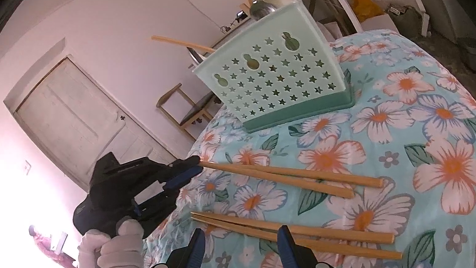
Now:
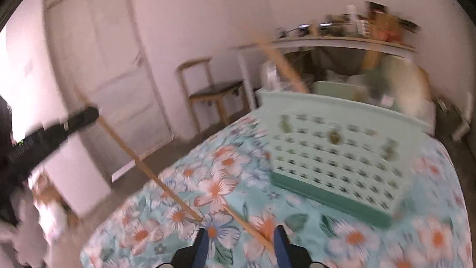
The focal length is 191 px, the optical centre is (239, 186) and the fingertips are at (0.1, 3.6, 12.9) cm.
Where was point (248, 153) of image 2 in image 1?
[223, 124]
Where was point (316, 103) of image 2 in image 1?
[225, 50]
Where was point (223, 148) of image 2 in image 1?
[206, 133]
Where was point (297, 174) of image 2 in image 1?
[256, 112]
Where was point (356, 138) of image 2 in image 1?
[264, 52]
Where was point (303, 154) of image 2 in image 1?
[247, 92]
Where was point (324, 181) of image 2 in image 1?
[276, 101]
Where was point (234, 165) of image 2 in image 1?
[214, 137]
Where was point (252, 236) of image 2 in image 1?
[239, 173]
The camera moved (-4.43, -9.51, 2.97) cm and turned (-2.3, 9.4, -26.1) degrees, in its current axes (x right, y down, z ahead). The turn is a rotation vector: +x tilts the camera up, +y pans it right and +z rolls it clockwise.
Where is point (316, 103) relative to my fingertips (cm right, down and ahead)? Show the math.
Same point in image 1: (225, 50)
Lens distortion: too large to triangulate
Depth by eye ≈ 16.2 cm
Right of the camera ≈ 7.5 cm
Down from the camera ≈ -8.0 cm
Offset = (right, down, depth) - fingertips = (7.5, -8.0, 16.2) - (0.1, 3.6, 12.9) = (7.4, -11.6, 3.3) cm
Between the fingers? no
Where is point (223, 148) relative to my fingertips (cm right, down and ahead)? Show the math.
Same point in image 1: (206, 133)
Lens distortion: small
With the camera's turn undone = (206, 133) rotated by (2.3, -9.4, 26.1) degrees = (203, 106)
Shift in y = 106 - 148 = -42 px
Pixels from centre = 106 - 186 = -80 px
Depth = (focal length × move down - pixels from centre × move ahead) / shift = (191 × (-9.51) - (-80) × 2.97) / (-42) = (-1816.41 - (-237.6)) / (-42) = -1578.81 / (-42) = 37.6 cm
Right of the camera ≈ -3.3 cm
Down from the camera ≈ -7.6 cm
Offset = (right, down, depth) - fingertips = (-3.3, -7.6, 37.6) - (0.1, 3.6, 12.9) = (-3.4, -11.2, 24.7) cm
Between the fingers? no
